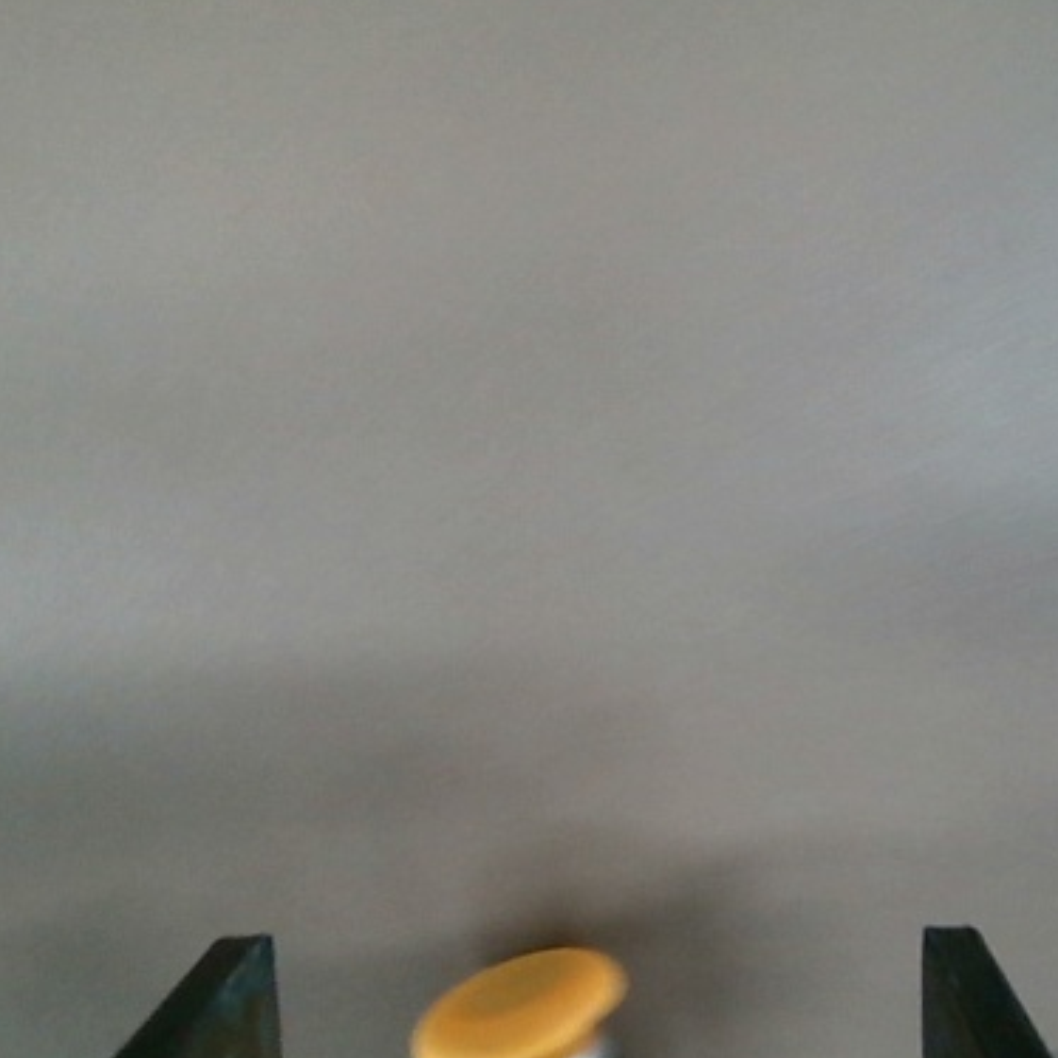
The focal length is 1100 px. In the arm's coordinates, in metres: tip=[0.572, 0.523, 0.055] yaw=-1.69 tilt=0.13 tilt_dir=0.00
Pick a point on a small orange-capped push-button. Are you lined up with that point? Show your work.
Small orange-capped push-button: pixel (519, 1016)
Going straight down, the gripper lands at: (623, 853)
Gap right in the picture ~ -0.018 m
Gap up in the picture ~ -0.025 m
Picture right, in the arm's axes = (cos(yaw), sin(yaw)) = (cos(-1.69), sin(-1.69)) = (-0.119, -0.993)
Picture up, in the arm's axes = (-sin(yaw), cos(yaw)) = (0.993, -0.119)
Move = gap right * picture right + gap up * picture up = -0.018 * (-0.119, -0.993) + (-0.025) * (0.993, -0.119) = (-0.023, 0.021) m
Goal = tip + move = (0.572, 0.523) + (-0.023, 0.021) = (0.549, 0.544) m
Length of the move = sqrt((-0.023)**2 + 0.021**2) = 0.031 m
Lined up (within 0.02 m)? 0.031 >= 0.02, so no
